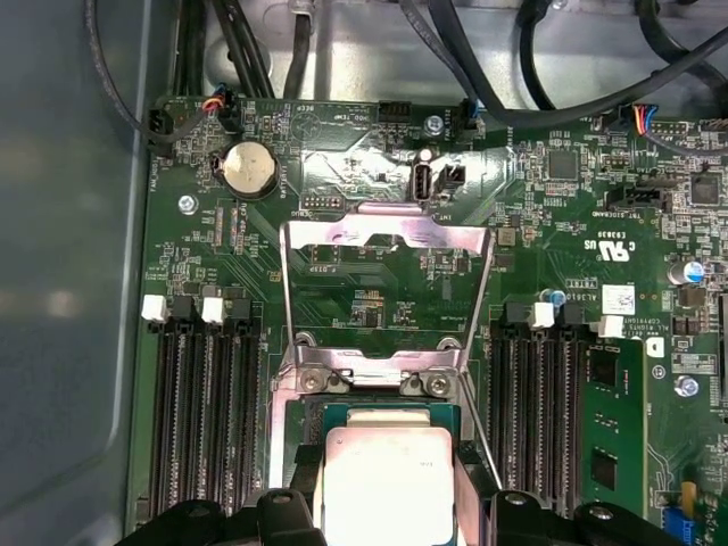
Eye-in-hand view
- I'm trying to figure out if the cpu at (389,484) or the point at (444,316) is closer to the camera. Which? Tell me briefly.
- The cpu at (389,484).
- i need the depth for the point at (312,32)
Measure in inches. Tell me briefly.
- Depth: 7.7 inches.
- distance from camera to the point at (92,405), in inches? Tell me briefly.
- About 5.8 inches from the camera.
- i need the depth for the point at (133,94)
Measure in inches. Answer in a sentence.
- The camera is 6.5 inches from the point at (133,94).
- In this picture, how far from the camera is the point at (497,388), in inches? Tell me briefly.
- Looks like 6.6 inches.
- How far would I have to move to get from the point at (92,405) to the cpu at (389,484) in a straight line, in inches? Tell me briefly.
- Roughly 3.9 inches in a straight line.
